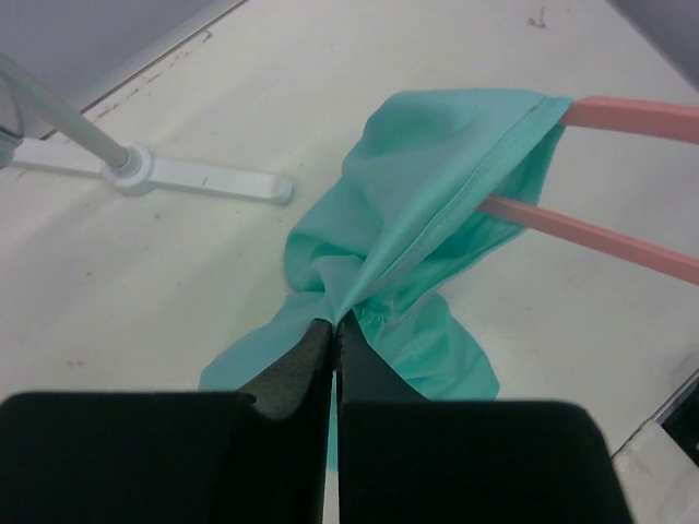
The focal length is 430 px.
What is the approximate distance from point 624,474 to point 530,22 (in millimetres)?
564

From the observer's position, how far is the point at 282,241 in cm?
49.5

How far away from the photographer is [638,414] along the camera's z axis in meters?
0.481

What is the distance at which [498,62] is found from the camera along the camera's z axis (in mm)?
546

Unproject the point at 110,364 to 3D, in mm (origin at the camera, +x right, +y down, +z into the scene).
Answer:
(-271, 109, 466)

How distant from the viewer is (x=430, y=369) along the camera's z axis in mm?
447

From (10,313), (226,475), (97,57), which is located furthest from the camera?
(97,57)

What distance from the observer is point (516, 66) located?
546 mm

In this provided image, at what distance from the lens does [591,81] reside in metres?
0.547

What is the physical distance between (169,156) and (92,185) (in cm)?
9.5

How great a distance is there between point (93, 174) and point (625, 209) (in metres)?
0.637

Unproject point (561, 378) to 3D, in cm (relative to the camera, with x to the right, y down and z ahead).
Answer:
(23.5, 12.9, 48.4)

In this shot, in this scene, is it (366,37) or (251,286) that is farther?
(366,37)

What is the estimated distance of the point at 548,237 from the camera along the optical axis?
1.673 feet

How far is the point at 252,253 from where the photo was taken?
49.2cm

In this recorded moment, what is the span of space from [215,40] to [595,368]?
0.609 m

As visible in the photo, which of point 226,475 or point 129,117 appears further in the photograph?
point 129,117
